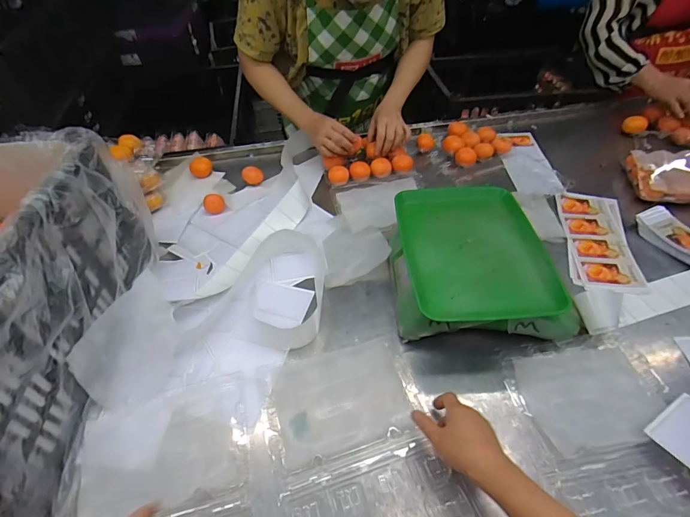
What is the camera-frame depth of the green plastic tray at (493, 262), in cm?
63.6
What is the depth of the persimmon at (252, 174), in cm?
96.5
